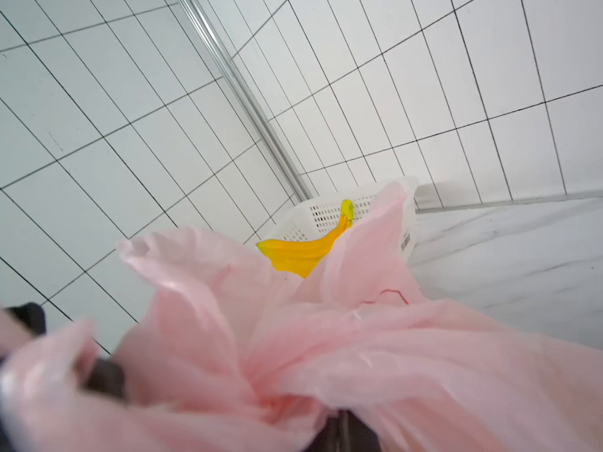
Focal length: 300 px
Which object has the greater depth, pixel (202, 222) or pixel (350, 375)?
pixel (202, 222)
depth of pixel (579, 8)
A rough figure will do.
31 cm
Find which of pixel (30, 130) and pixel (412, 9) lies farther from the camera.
pixel (30, 130)
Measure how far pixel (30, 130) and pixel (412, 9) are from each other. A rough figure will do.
66 cm
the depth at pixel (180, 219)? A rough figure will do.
70 cm
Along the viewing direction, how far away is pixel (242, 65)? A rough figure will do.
75 cm
